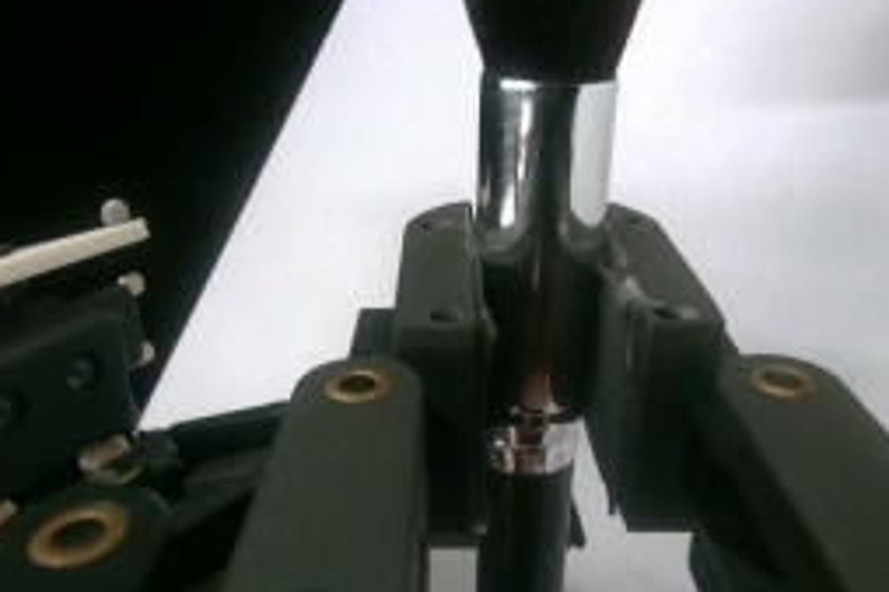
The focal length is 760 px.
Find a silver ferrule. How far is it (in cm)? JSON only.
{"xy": [540, 120], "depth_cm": 8.6}
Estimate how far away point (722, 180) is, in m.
0.231
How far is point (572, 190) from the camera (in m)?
0.088
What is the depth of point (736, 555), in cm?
7.0
